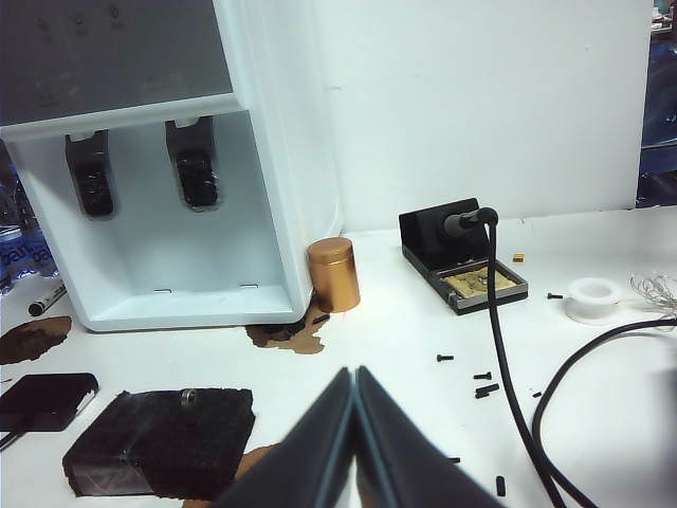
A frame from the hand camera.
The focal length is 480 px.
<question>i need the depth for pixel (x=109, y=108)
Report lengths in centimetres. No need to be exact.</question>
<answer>Around 41 centimetres.</answer>
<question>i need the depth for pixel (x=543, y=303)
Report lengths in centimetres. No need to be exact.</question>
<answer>Around 45 centimetres.</answer>
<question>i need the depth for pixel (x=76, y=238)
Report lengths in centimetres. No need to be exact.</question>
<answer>Around 50 centimetres.</answer>
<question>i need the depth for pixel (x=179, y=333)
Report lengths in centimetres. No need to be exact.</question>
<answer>Around 49 centimetres.</answer>
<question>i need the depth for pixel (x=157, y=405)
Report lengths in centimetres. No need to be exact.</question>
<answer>Around 32 centimetres.</answer>
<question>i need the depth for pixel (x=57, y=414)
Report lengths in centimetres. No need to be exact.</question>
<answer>Around 38 centimetres.</answer>
